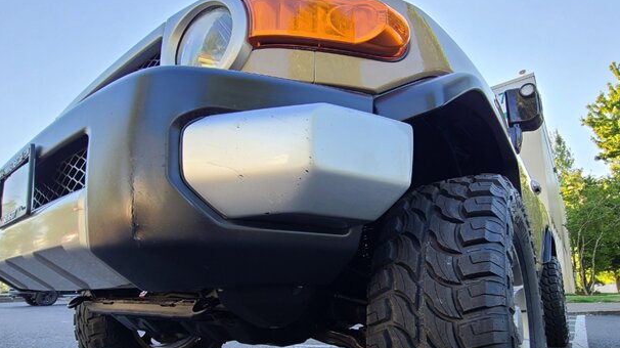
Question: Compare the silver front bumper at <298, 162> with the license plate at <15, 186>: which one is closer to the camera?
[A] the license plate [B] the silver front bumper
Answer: B

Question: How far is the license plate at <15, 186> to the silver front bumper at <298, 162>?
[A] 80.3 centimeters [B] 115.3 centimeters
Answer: A

